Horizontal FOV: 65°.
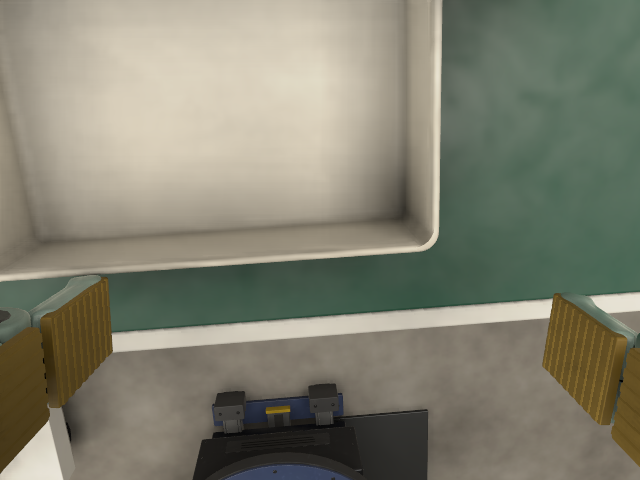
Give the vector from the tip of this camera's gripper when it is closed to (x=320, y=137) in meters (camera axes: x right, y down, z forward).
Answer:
(-0.004, -0.080, 0.028)

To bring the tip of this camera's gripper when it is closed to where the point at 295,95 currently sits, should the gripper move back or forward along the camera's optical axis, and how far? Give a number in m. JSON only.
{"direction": "forward", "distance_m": 0.022}

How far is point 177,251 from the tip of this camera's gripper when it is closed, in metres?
0.070

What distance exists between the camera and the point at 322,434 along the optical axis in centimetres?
117.1

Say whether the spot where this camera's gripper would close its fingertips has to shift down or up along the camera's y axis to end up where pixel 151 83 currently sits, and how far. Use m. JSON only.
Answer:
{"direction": "up", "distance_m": 0.102}

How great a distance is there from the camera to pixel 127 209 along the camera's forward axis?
23.4cm

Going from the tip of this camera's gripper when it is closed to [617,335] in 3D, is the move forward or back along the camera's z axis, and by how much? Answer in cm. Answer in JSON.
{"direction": "back", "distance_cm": 4.1}

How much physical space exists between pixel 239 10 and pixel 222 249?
0.102m

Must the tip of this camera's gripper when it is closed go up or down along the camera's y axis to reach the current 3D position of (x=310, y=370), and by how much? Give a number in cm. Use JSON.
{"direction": "down", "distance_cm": 28.9}

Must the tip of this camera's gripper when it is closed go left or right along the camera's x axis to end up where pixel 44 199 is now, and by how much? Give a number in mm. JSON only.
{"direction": "left", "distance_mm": 131}

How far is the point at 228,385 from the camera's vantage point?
1231 mm

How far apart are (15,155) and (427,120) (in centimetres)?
17.7

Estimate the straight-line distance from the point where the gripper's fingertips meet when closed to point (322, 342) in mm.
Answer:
1034

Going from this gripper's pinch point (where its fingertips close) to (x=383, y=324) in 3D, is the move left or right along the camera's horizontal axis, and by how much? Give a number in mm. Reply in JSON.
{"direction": "right", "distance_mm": 29}

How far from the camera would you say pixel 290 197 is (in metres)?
0.238

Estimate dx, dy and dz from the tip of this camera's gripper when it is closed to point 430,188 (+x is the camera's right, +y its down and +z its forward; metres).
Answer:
(0.039, -0.053, -0.007)

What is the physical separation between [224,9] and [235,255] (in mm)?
106

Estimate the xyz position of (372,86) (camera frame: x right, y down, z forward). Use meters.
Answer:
(0.024, -0.069, 0.226)

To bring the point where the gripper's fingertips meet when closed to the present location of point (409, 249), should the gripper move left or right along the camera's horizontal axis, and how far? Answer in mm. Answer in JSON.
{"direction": "right", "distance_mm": 31}

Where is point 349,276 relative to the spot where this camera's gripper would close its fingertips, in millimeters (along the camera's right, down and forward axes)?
(11, -14, 53)
